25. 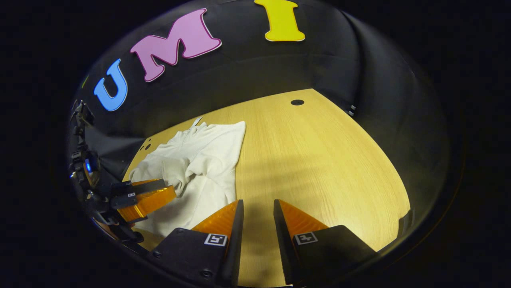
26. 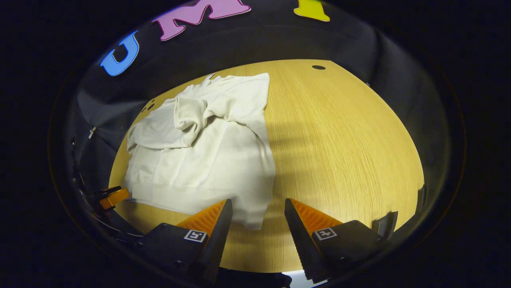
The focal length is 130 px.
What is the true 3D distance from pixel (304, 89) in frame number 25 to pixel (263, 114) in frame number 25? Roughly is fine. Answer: 297 millimeters
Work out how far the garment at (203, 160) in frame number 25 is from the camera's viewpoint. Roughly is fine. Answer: 318 millimeters
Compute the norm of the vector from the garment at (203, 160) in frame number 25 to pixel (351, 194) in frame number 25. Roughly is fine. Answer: 358 millimeters
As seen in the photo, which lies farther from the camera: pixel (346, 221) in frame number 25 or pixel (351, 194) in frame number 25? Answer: Pixel (351, 194) in frame number 25
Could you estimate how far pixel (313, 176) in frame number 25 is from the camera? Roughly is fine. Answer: 244 millimeters
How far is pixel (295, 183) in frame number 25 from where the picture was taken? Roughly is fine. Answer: 245 millimeters
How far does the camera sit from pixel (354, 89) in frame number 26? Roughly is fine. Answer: 275 millimeters
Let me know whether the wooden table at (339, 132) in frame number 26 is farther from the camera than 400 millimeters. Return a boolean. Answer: False
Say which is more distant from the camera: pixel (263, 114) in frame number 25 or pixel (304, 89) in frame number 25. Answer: Pixel (304, 89) in frame number 25
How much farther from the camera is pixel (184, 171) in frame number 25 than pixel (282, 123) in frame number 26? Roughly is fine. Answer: 49 millimeters
